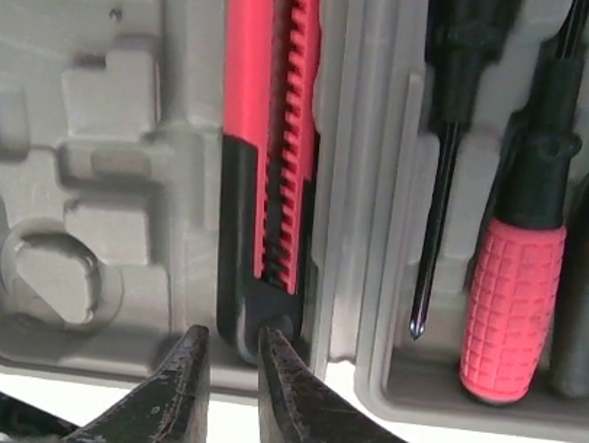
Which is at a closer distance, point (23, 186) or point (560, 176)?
point (560, 176)

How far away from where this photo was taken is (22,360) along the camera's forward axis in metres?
0.183

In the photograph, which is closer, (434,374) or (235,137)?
(235,137)

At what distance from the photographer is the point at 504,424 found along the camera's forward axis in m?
0.173

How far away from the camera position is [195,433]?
87mm

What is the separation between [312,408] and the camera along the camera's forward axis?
3.49 inches

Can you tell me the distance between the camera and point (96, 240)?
173mm

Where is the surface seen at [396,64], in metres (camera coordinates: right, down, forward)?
(0.024, -0.037, 0.143)

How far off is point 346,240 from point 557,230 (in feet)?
0.180

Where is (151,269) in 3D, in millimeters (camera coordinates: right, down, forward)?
(-47, 16, 182)

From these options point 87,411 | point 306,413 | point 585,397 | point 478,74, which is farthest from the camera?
point 87,411

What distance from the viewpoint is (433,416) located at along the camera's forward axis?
17.5 cm

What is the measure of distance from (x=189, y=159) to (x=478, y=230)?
8.5 cm

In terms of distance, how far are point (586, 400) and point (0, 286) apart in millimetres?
193

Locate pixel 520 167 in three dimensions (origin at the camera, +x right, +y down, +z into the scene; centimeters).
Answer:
(5.8, -1.3, 15.3)

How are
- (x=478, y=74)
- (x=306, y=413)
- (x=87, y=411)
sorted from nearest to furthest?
(x=306, y=413) → (x=478, y=74) → (x=87, y=411)

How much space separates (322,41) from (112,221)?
0.264ft

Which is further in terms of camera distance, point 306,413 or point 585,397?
point 585,397

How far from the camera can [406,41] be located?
0.468 feet

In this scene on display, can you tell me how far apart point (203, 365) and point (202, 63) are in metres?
0.084

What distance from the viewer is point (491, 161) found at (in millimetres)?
154

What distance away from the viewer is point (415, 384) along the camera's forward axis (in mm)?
179

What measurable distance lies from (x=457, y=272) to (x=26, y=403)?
0.582 feet
